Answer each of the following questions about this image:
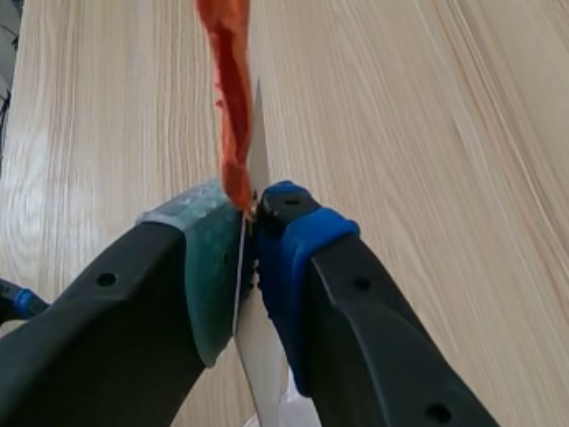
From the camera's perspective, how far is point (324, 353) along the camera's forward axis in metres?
0.095

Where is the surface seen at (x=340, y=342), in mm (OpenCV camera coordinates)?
(7, 17, 86)

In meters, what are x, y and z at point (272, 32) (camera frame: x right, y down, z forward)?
(-0.010, -0.158, 0.557)

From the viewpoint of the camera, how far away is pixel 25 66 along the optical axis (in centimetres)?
57.4

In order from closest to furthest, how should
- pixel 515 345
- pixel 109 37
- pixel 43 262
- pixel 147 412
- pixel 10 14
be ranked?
1. pixel 147 412
2. pixel 515 345
3. pixel 43 262
4. pixel 109 37
5. pixel 10 14

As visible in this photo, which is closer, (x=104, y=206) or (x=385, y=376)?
(x=385, y=376)

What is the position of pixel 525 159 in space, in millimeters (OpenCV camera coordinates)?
(173, -39, 453)

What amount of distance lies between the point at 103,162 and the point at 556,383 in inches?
13.96

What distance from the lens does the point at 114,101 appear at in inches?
21.19

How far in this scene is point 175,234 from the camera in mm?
101

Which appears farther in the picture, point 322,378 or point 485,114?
point 485,114

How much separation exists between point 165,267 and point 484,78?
0.453 m

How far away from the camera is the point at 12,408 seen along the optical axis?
67 millimetres

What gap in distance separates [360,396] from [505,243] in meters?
0.371

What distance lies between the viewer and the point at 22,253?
0.469m

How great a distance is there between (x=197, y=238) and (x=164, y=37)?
50.3cm

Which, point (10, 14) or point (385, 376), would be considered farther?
point (10, 14)

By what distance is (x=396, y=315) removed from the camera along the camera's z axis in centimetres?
8.3

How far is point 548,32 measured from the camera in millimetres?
515

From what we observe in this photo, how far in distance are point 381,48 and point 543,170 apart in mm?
170

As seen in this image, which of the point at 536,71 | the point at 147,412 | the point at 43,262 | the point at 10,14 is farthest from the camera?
the point at 10,14

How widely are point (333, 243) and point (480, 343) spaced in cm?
31.5

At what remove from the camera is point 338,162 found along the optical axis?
474 mm
